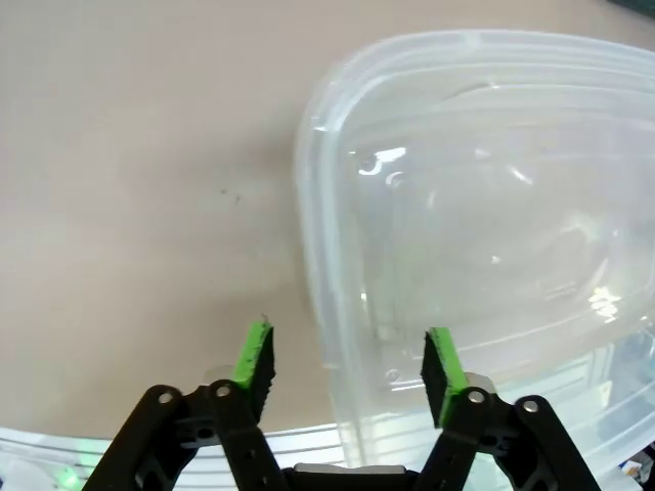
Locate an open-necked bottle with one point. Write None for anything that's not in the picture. None
Let me know the depth of the point at (66, 280). about 7.3 inches
